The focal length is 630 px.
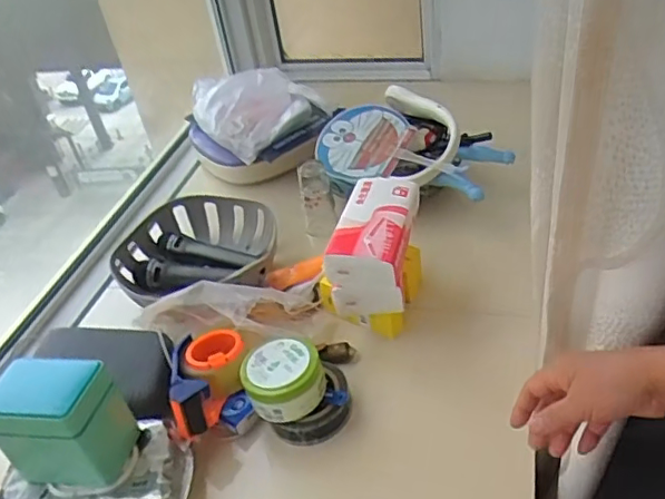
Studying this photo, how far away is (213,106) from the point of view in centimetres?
125.7

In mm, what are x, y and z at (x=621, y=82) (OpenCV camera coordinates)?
(203, -117, 435)

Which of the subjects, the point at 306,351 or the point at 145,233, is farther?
the point at 145,233

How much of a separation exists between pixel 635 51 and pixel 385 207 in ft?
1.47

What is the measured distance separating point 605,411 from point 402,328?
41.0 cm

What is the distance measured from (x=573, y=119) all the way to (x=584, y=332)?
0.24 metres

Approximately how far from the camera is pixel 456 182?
39.61 inches

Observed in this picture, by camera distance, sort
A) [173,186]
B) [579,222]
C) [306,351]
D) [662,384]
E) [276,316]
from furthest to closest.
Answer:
1. [173,186]
2. [276,316]
3. [306,351]
4. [579,222]
5. [662,384]

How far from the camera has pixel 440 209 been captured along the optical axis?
1.05 m

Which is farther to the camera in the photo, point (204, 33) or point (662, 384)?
point (204, 33)

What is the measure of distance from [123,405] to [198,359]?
10.7cm

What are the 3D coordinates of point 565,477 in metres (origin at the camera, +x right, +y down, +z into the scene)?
(0.254, 0.249, 0.677)

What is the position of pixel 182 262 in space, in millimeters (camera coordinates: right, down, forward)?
(-240, 20, 1031)

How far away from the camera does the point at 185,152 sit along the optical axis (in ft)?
4.33

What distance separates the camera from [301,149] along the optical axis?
114.7cm

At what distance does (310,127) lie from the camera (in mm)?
1262

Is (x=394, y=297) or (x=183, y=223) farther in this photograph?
(x=183, y=223)

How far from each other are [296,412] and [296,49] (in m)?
1.65

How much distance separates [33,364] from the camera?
703mm

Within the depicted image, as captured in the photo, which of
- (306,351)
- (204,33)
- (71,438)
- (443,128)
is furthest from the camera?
(204,33)

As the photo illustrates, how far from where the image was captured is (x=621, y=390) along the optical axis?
0.47 metres

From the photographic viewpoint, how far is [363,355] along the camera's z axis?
86.2 centimetres

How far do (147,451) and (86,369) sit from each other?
0.13 m
